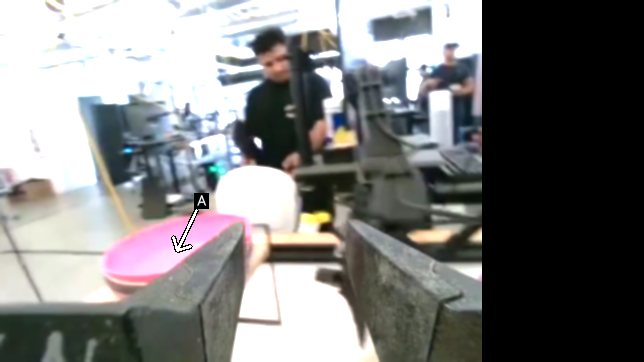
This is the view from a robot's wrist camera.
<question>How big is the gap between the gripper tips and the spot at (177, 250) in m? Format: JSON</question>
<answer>{"result_m": 0.391}</answer>
